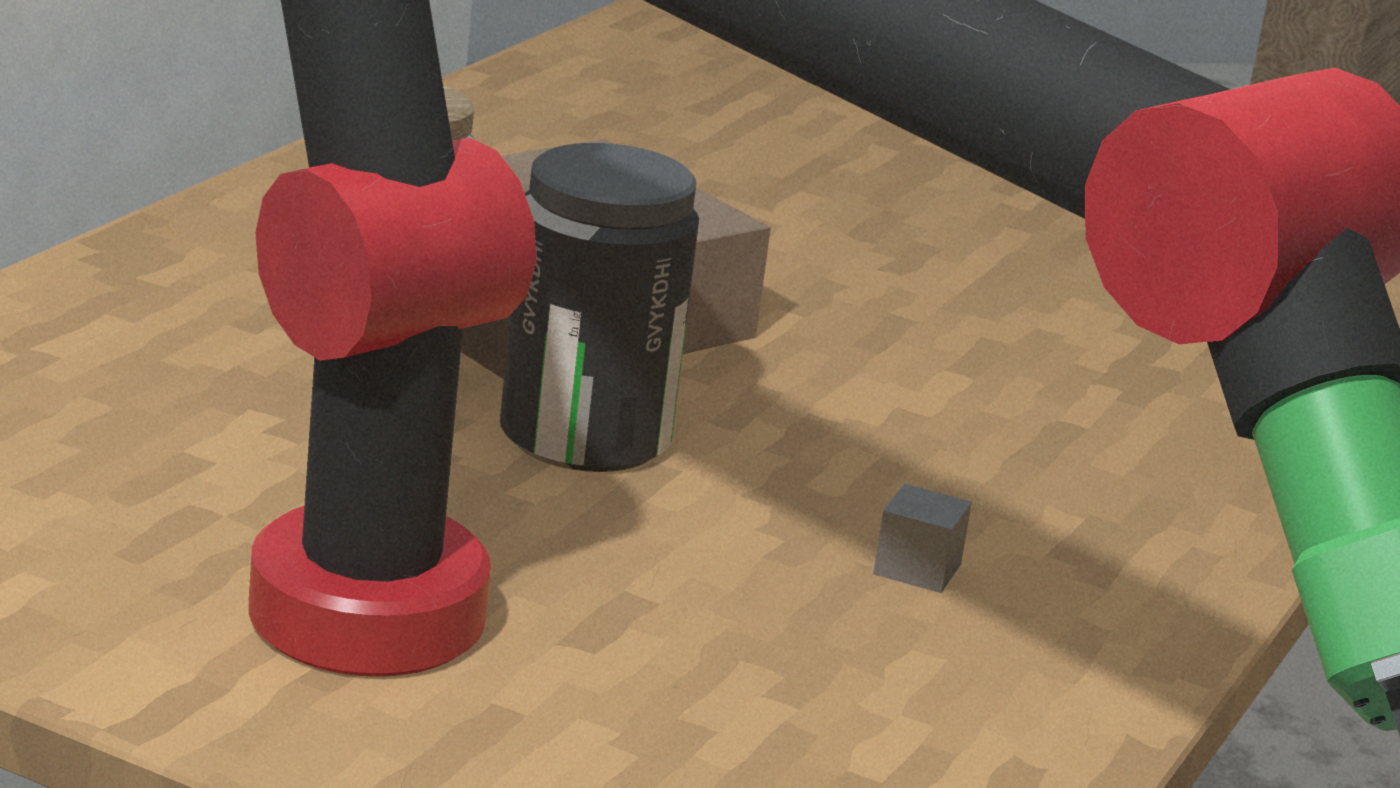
### Give me the depth of the cube @ <922, 538>. Use cm. Digits only.
131

### What is the Euclidean distance between the jar @ <602, 308> and the point at <65, 310> (cm)? Digits only.
31

### distance from camera to the jar @ <602, 308> (cm)? Digits only.
134

